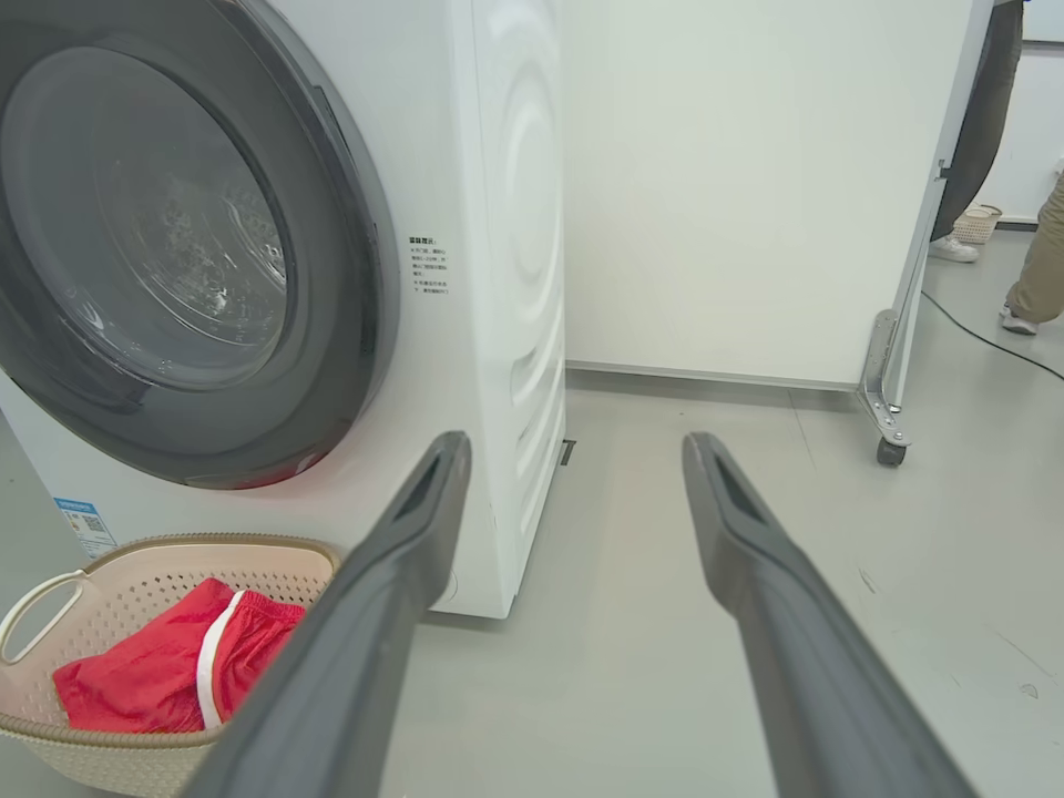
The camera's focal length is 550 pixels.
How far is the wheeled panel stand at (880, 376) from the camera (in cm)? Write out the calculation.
Physical size ≈ 24.5 cm
Endpoints: (875, 320), (888, 465)
Size in pixels = √((888 - 875)² + (465 - 320)²) = 146 px
Distance from the camera = focal length × physical size / size in pixels = 550 × 24.5 / 146 = 92.3 cm
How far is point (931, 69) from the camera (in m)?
0.674
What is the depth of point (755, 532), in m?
0.088
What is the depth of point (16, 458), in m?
0.967
